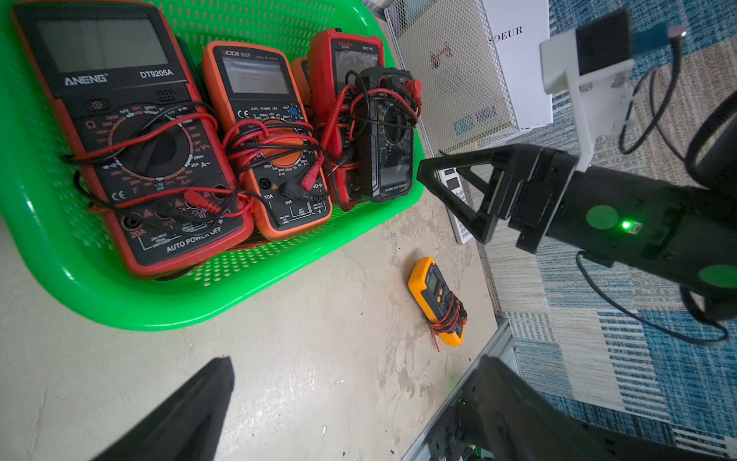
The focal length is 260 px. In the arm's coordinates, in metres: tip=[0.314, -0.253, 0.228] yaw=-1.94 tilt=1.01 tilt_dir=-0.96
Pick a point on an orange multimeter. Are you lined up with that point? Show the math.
Orange multimeter: pixel (272, 148)
Spot straight below the gripper: (212, 335)
Error right in the picture ≈ 0.002 m
Error up in the picture ≈ 0.144 m
Picture right, in the arm's axes = (cos(yaw), sin(yaw)) = (cos(-1.94), sin(-1.94)) = (-0.361, -0.933)
Picture up, in the arm's axes = (-sin(yaw), cos(yaw)) = (0.933, -0.361)
Move = error right × picture right + error up × picture up = 0.002 × (-0.361, -0.933) + 0.144 × (0.933, -0.361) = (0.134, -0.054) m
New position = tip + move = (0.314, -0.253) + (0.134, -0.054) = (0.448, -0.307) m
Distance to move = √(0.134² + (-0.054)²) = 0.144 m
Lined up (within 0.02 m)? 0.144 ≥ 0.02, so no
